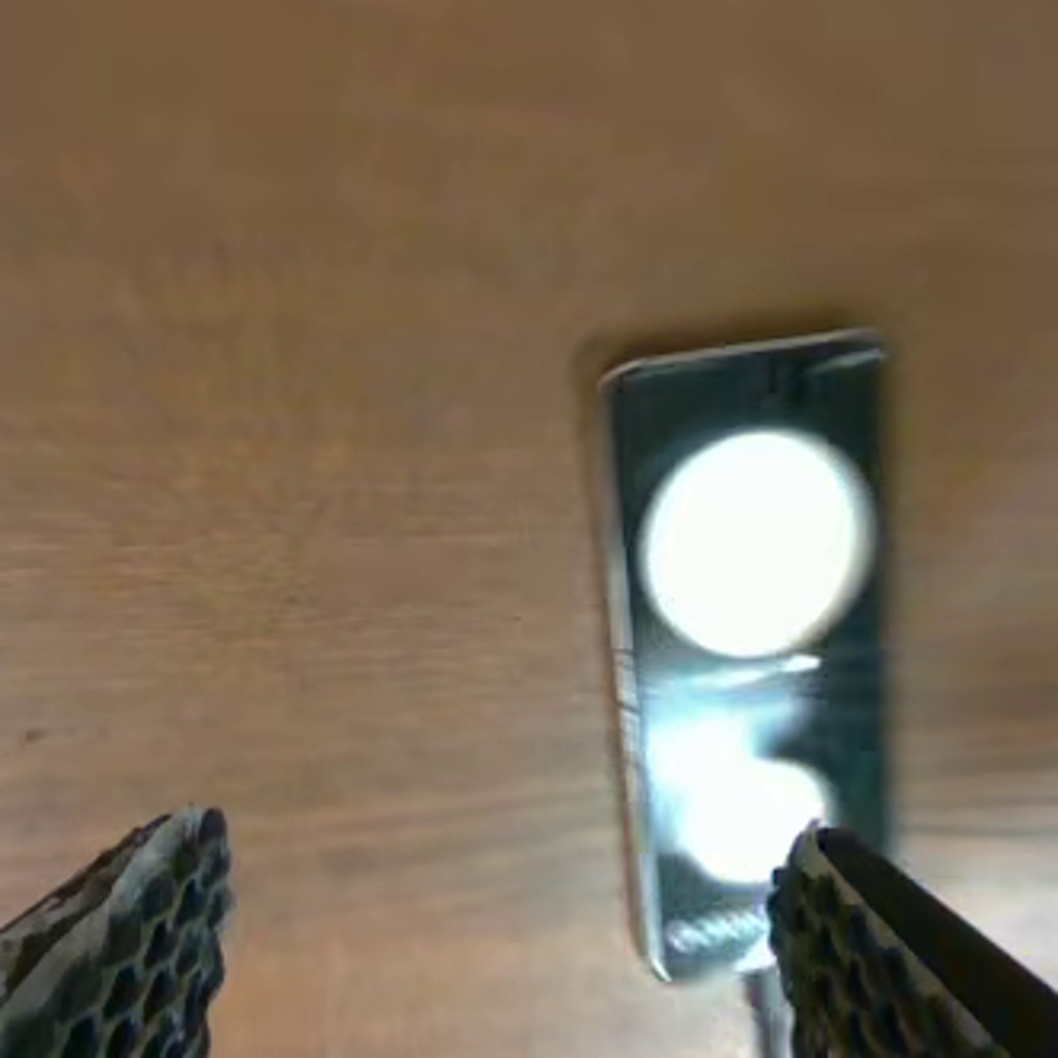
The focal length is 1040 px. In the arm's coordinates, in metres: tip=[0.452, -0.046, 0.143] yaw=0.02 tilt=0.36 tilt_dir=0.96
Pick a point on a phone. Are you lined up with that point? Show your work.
Phone: at (755, 653)
Spot straight below the gripper: (377, 555)
Gap right in the image ~ 0.091 m
Gap up in the image ~ -0.026 m
Image right, in the arm's axes = (cos(yaw), sin(yaw)) = (cos(0.02), sin(0.02)) = (1.000, 0.020)
Image up, in the arm's axes = (-sin(yaw), cos(yaw)) = (-0.020, 1.000)
Move = gap right * image right + gap up * image up = 0.091 * (1.000, 0.020) + (-0.026) * (-0.020, 1.000) = (0.092, -0.024) m
Goal = tip + move = (0.452, -0.046) + (0.092, -0.024) = (0.544, -0.070) m
Distance to move = sqrt(0.092**2 + (-0.024)**2) = 0.095 m
Lined up (within 0.02 m)? 0.095 >= 0.02, so no
